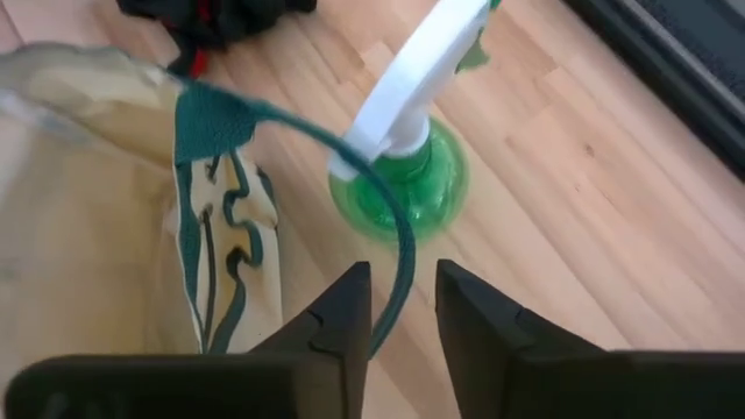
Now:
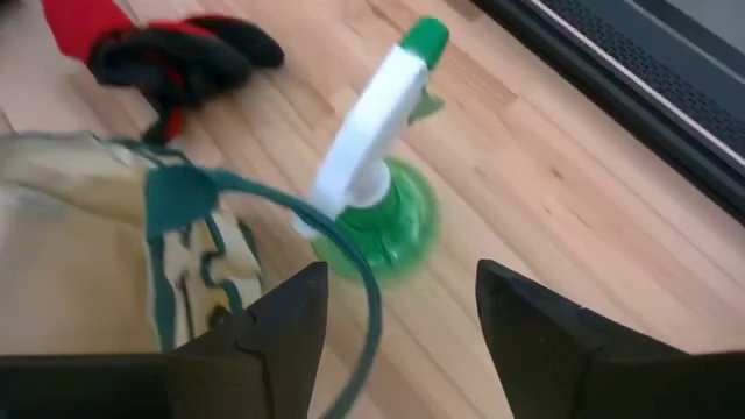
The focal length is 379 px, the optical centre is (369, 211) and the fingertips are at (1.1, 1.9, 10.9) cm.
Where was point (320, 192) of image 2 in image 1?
[359, 134]
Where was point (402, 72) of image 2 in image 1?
[460, 9]
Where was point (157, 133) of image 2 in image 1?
[181, 68]
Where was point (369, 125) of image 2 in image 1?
[417, 67]
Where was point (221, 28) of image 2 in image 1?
out of view
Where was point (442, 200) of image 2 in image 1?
[471, 166]
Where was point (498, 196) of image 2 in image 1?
[527, 167]
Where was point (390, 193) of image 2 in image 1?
[426, 147]
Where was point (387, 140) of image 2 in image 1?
[433, 86]
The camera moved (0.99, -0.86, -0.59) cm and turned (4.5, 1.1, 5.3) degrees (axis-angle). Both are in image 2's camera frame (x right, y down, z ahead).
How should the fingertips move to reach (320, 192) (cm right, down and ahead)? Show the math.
Match in image 1: (359, 134)
Lens distortion: small
Without the rotation = (359, 134) rotated by (-4.5, -1.1, -5.3) degrees = (346, 166)
Disparity in x = 346 − 320 = 26 px
Pixels from centre = 346 − 369 = -23 px
Depth = (focal length × move right − pixels from centre × move ahead) ÷ disparity = (379 × 0.99 − (-23) × (-0.59)) ÷ 26 = (375.21 − 13.57) ÷ 26 = 361.64 ÷ 26 = 13.9 cm
Right of the camera = (x − centre x) × depth ÷ focal length = (320 − 369) × 13.9 ÷ 379 = -1.8 cm
Down from the camera = (y − centre y) × depth ÷ focal length = (192 − 211) × 13.9 ÷ 379 = -0.7 cm
From the fingertips = (right, down, depth) − fingertips = (-1.8, -0.7, 13.9) − (1.1, 1.9, 10.9) = (-2.9, -2.6, 3.0) cm
Would the fingertips close on that exact spot? no
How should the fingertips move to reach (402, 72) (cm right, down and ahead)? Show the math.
Match in image 1: (460, 9)
Lens distortion: small
Without the rotation = (460, 9) rotated by (-4.5, -1.1, -5.3) degrees = (432, 40)
Disparity in y = 40 − 72 = -32 px
Pixels from centre = 40 − 211 = -171 px
Depth = (focal length × move down − pixels from centre × move ahead) ÷ disparity = (379 × (-0.86) − (-171) × (-0.59)) ÷ (-32) = (-325.94 − 100.89) ÷ (-32) = -426.83 ÷ (-32) = 13.3 cm
Right of the camera = (x − centre x) × depth ÷ focal length = (402 − 369) × 13.3 ÷ 379 = 1.2 cm
Down from the camera = (y − centre y) × depth ÷ focal length = (72 − 211) × 13.3 ÷ 379 = -4.9 cm
From the fingertips = (right, down, depth) − fingertips = (1.2, -4.9, 13.3) − (1.1, 1.9, 10.9) = (0.1, -6.8, 2.4) cm
Would the fingertips close on that exact spot? no
